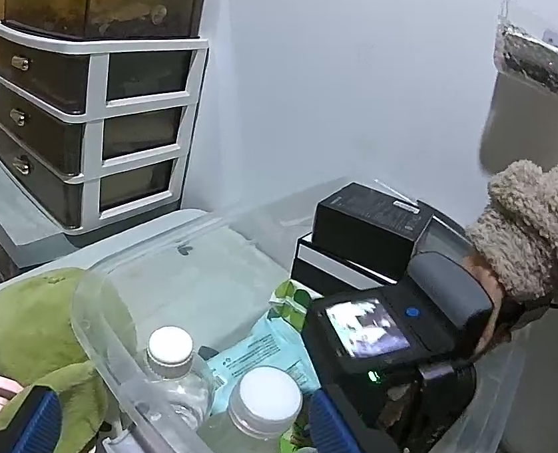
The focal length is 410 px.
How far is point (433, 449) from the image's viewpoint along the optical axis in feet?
0.768

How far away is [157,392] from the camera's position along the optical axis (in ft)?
0.587

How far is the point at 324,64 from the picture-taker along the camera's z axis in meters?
0.469

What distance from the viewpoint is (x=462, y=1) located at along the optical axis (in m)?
0.349

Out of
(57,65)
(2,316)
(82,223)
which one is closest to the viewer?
(2,316)

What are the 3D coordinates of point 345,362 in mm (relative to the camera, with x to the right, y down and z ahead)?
(33, 62, 184)

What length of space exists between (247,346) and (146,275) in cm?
17.4

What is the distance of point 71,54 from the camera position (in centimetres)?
40.8

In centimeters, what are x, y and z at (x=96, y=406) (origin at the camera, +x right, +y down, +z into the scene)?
(-13.9, 14.0, 27.5)

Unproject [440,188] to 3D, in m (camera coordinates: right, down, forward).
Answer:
(0.180, -0.046, 0.431)

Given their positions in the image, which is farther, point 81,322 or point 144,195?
point 144,195

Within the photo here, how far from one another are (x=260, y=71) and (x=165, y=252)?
34.9 cm

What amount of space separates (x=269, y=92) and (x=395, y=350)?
0.420m

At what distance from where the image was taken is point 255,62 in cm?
52.6

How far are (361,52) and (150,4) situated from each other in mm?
266

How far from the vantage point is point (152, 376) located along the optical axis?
0.779 feet

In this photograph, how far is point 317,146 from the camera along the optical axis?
51.4 centimetres

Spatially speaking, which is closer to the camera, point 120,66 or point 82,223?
point 120,66

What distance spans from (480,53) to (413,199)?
0.599 ft

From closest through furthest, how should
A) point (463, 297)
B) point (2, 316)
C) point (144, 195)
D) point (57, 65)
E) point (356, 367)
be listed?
point (356, 367) → point (463, 297) → point (2, 316) → point (57, 65) → point (144, 195)

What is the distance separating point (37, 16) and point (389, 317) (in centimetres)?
57.7

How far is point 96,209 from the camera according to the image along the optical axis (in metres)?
0.543

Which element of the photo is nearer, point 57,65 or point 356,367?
point 356,367
